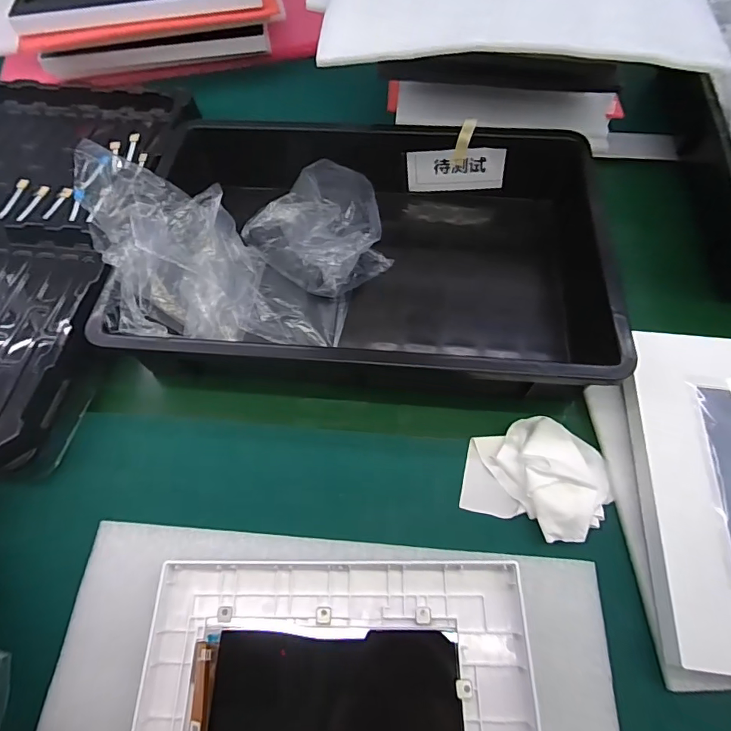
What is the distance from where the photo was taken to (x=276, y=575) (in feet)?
1.103

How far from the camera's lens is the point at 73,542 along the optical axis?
35.2 centimetres

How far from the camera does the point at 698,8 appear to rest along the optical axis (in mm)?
378

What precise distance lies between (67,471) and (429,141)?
18.48 inches

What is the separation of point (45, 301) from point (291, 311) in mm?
242

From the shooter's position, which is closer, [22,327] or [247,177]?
[22,327]

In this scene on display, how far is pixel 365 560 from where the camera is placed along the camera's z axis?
1.098 feet

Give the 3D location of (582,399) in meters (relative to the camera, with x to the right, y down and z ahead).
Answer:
(0.195, 0.030, 0.411)

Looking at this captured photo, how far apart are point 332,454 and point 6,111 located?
1.993 feet

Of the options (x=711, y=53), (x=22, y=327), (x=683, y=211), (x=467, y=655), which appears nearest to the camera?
(x=467, y=655)

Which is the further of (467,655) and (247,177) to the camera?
(247,177)

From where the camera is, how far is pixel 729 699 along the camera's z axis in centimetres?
29.7

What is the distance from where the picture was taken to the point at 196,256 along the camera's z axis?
41.3cm

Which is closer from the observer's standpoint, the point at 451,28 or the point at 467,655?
the point at 467,655

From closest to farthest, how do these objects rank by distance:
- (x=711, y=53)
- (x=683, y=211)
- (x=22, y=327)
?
(x=711, y=53) < (x=22, y=327) < (x=683, y=211)

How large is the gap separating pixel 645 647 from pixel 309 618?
236mm

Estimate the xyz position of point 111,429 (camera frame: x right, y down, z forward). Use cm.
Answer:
(-22.0, 5.5, 39.5)

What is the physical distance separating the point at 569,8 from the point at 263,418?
432 millimetres

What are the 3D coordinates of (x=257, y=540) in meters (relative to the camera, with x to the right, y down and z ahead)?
(-0.083, 0.134, 0.350)

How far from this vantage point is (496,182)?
0.508 m

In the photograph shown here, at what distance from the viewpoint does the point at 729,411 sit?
36.3 cm

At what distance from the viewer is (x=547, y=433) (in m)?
0.378

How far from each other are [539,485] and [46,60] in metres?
0.783
